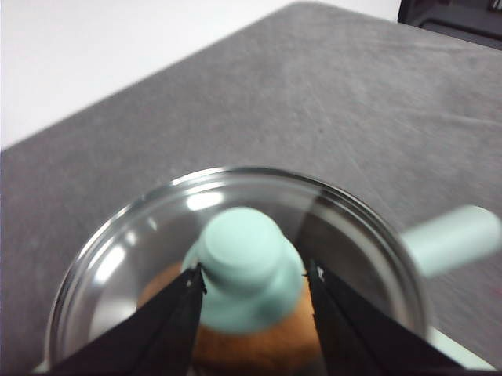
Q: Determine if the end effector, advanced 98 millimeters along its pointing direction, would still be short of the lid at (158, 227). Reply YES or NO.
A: NO
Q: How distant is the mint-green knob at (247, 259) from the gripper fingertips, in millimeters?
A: ~7 millimeters
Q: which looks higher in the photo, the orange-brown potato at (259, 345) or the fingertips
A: the fingertips
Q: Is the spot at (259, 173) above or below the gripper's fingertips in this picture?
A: above
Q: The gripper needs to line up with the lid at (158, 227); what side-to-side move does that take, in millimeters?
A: left: 56 millimeters
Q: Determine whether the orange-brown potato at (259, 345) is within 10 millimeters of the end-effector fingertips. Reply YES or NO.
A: NO
